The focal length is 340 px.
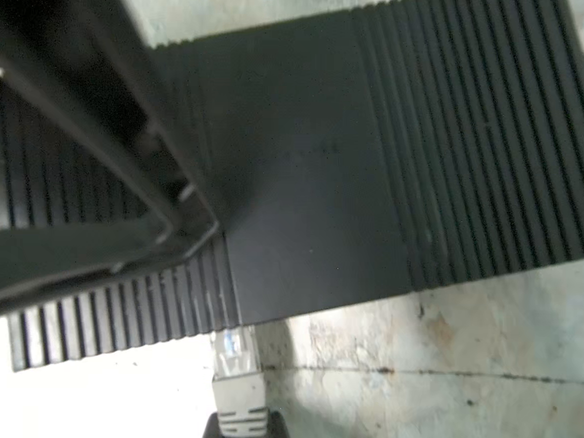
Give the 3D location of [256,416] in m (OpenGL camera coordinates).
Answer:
(-0.009, -0.044, -0.078)

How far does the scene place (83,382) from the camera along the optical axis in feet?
0.302

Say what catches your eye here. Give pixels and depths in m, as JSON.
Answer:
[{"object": "switch", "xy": [426, 150], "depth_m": 0.091}, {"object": "plug", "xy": [236, 362], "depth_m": 0.079}]

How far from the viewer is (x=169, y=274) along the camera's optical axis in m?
0.074

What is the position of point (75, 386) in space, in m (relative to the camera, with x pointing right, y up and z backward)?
(-0.065, -0.048, -0.092)

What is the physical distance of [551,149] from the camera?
0.093 m

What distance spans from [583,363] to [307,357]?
7.8 centimetres

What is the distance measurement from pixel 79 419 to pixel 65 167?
7.0 cm

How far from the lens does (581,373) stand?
0.351 ft

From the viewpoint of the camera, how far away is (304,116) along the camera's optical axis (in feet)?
0.295

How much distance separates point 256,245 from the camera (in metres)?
0.080

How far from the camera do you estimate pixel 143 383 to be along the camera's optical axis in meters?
0.094

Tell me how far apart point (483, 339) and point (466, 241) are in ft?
0.119

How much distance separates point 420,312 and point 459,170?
0.040 metres

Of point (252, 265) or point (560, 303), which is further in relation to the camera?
point (560, 303)

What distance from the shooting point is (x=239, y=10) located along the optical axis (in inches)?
4.58

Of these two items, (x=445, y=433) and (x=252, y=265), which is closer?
(x=252, y=265)
